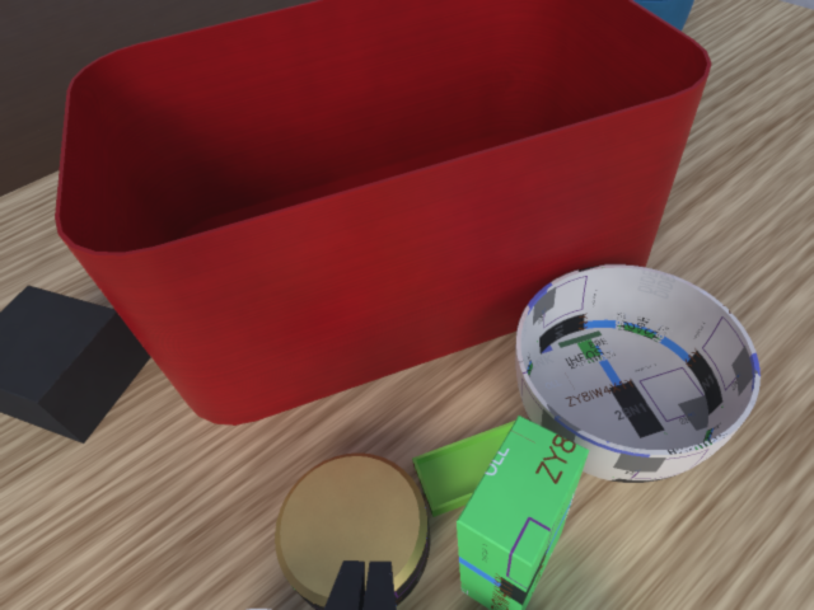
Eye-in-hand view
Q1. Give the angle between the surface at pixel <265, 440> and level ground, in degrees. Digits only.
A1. 0

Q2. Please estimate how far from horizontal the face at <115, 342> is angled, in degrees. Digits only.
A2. 90

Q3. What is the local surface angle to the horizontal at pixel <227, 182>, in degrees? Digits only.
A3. 90

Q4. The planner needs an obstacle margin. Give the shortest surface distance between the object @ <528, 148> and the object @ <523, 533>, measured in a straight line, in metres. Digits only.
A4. 0.116

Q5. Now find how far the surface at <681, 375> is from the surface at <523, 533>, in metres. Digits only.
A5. 0.218

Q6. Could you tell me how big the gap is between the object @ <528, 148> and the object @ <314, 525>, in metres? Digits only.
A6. 0.063

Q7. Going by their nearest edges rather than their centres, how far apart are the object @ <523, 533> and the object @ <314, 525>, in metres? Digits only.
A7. 0.022

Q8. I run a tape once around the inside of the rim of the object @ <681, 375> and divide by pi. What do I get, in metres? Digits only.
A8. 0.131

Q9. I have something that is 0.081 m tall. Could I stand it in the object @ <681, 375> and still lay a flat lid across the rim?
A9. No

